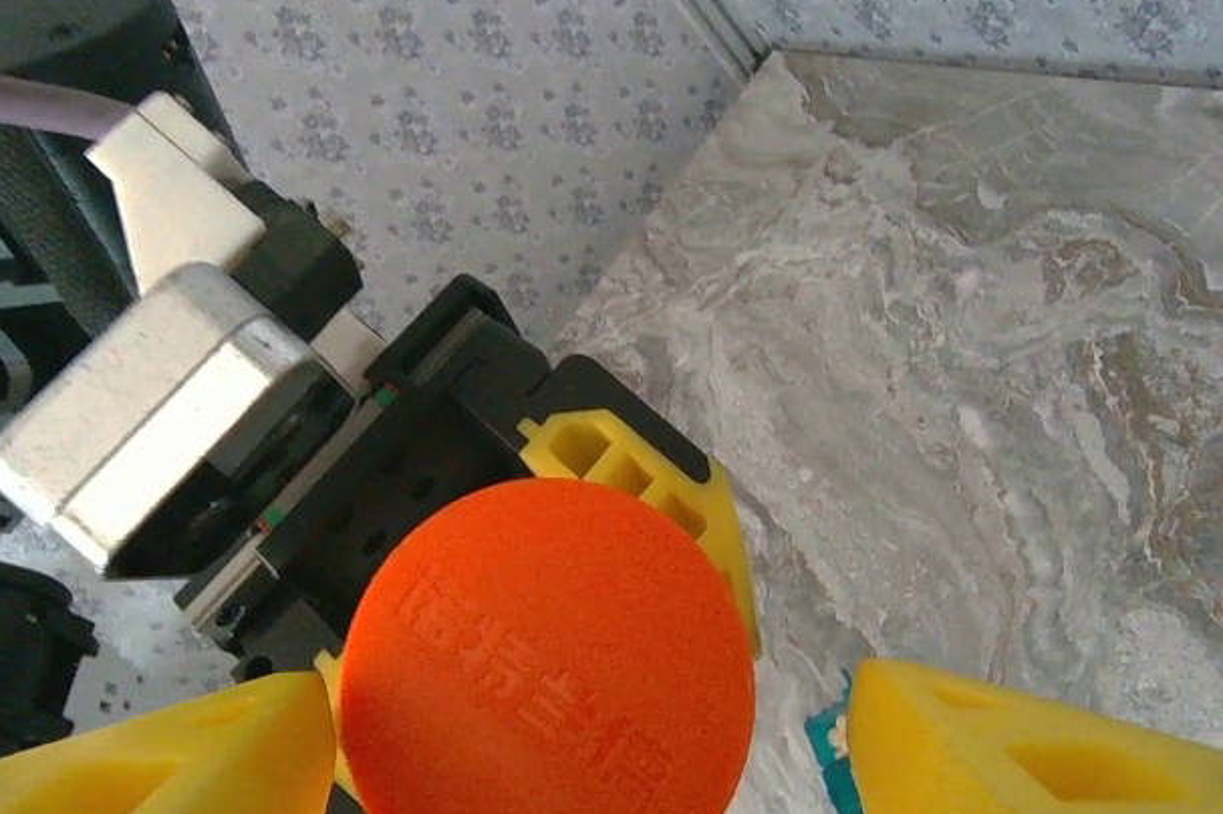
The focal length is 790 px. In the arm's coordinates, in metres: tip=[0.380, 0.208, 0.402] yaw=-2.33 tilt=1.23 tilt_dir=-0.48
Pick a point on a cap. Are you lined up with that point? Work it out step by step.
Cap: at (549, 677)
Where the gripper would land if lowered vertically: (589, 703)
Error right in the image ≈ 0.001 m
Error up in the image ≈ 0.001 m
Image right, in the arm's axes = (cos(yaw), sin(yaw)) = (cos(-2.33), sin(-2.33)) = (-0.688, -0.725)
Image up, in the arm's axes = (-sin(yaw), cos(yaw)) = (0.725, -0.688)
Move = error right * image right + error up * image up = 0.001 * (-0.688, -0.725) + 0.001 * (0.725, -0.688) = (0.000, -0.001) m
Goal = tip + move = (0.380, 0.208) + (0.000, -0.001) = (0.380, 0.207) m
Length of the move = sqrt(0.000^2 + (-0.001)^2) = 0.001 m
Lined up (within 0.02 m)? 0.001 < 0.02, so yes
